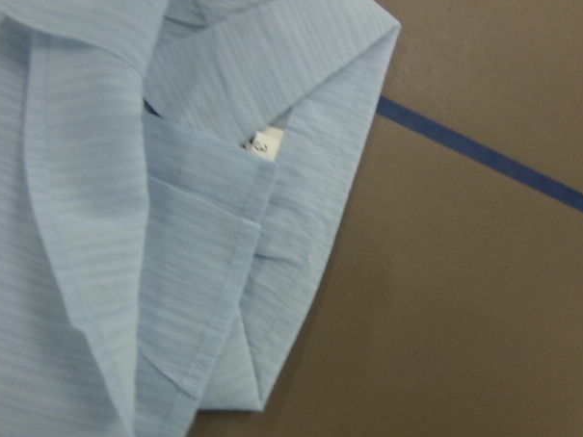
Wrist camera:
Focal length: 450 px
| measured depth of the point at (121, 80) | 19 centimetres |
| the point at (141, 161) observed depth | 19 centimetres |
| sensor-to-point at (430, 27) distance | 24 centimetres |
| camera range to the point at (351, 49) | 23 centimetres |
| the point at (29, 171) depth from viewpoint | 19 centimetres |
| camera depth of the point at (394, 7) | 23 centimetres |
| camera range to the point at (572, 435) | 23 centimetres |
